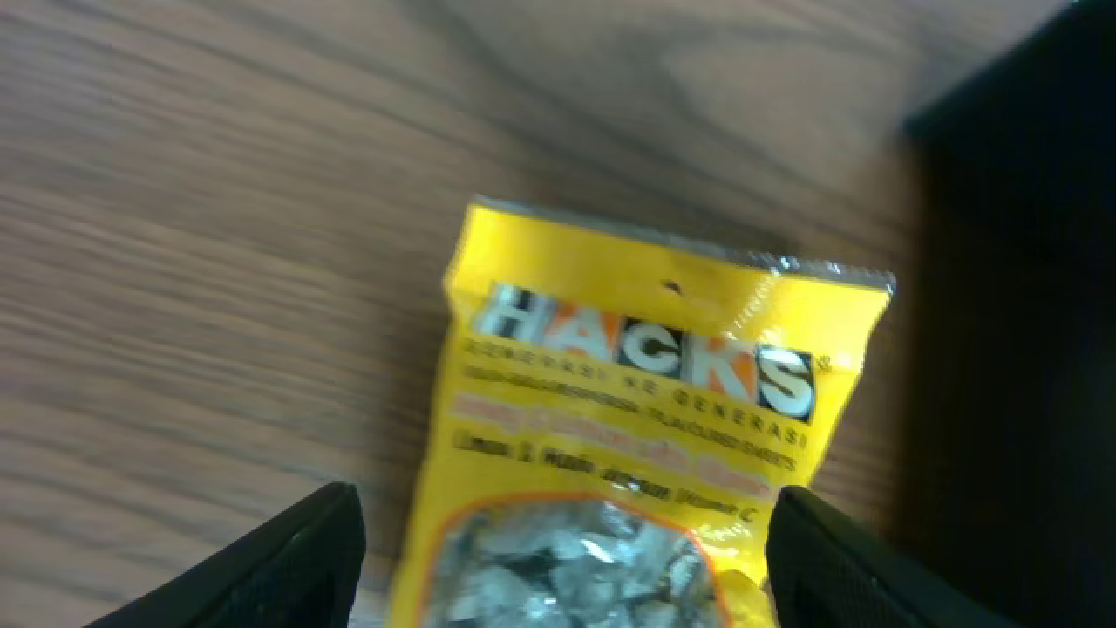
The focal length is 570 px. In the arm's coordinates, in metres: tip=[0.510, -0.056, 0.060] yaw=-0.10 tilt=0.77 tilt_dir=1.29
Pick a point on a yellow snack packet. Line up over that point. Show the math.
Yellow snack packet: at (653, 354)
Where the gripper would land: (526, 507)
Offset right in the picture ≈ 0.030 m
Offset up in the picture ≈ 0.037 m
Picture right, in the arm's axes = (cos(yaw), sin(yaw)) = (cos(-0.10), sin(-0.10)) = (0.995, -0.100)
Picture up, in the arm's axes = (-sin(yaw), cos(yaw)) = (0.100, 0.995)
Move = offset right × picture right + offset up × picture up = 0.030 × (0.995, -0.100) + 0.037 × (0.100, 0.995) = (0.034, 0.034) m
New position = tip + move = (0.510, -0.056) + (0.034, 0.034) = (0.544, -0.022) m
Length of the move = √(0.034² + 0.034²) = 0.048 m
Lined up to begin with (within 0.02 m)? 0.048 ≥ 0.02, so no
